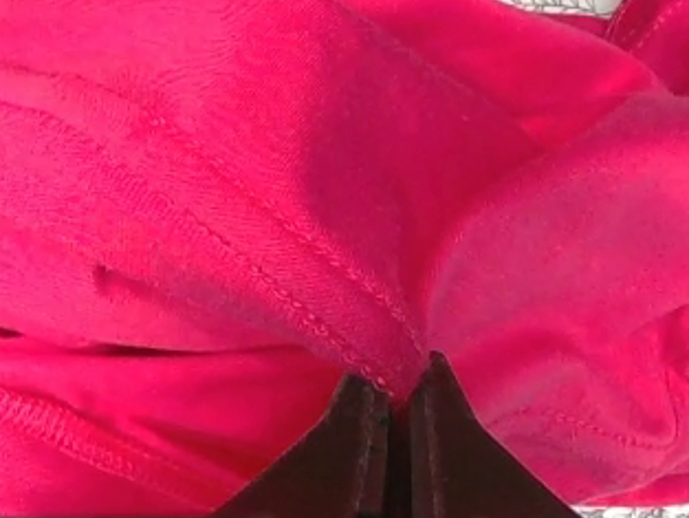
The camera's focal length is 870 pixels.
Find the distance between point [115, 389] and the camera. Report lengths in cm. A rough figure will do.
16cm

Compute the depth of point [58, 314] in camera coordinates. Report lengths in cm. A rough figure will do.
16cm

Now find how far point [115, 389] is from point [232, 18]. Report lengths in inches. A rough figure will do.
3in

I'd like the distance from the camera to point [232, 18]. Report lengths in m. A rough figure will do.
0.14m

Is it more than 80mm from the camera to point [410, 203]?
Yes

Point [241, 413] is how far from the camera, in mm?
160mm

